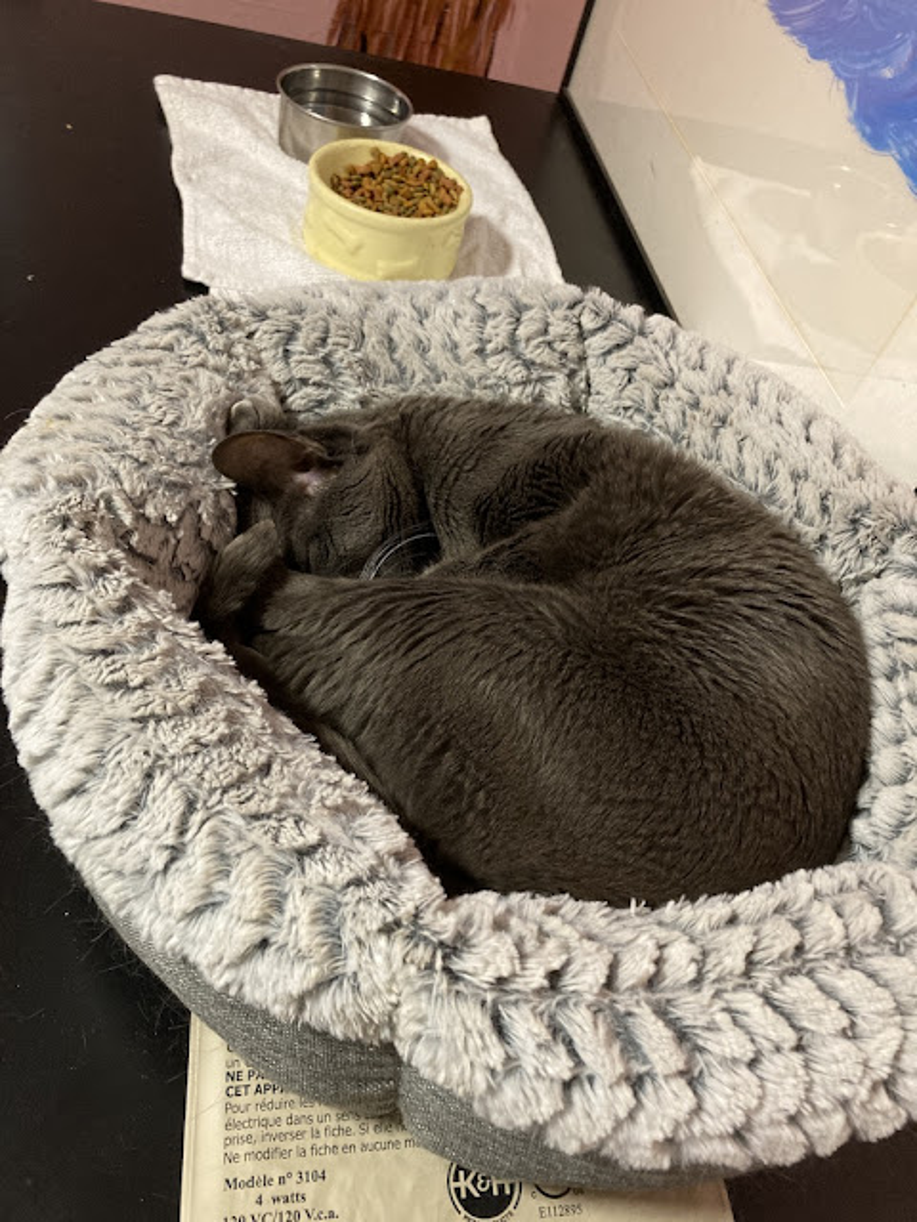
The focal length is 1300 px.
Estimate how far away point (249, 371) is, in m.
0.79
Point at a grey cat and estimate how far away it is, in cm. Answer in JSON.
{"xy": [549, 644], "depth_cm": 65.4}
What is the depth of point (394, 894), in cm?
56.5
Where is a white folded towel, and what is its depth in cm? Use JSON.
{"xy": [274, 191], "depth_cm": 105.3}
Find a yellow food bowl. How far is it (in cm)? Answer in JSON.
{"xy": [379, 230], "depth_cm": 93.6}
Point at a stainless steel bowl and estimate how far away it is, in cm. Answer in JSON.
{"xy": [337, 107], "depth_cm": 112.7}
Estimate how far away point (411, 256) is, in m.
0.96
